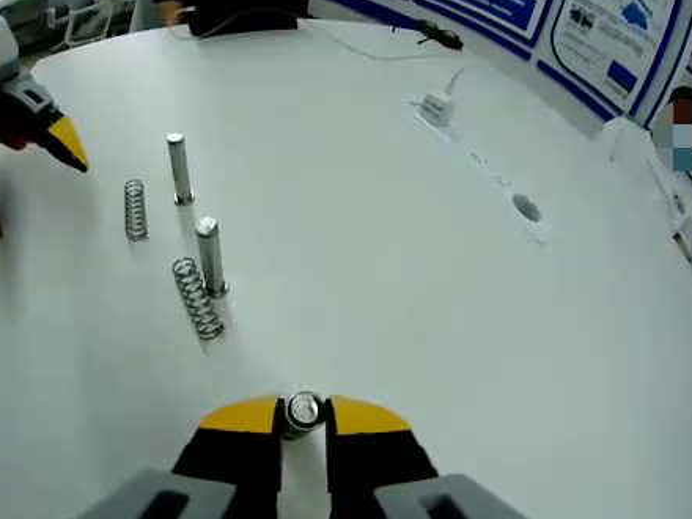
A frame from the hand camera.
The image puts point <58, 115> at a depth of 15.6 cm.
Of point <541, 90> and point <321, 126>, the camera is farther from point <541, 90>.
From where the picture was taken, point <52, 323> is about 14.2 cm away.
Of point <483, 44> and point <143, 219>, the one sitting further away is point <483, 44>.
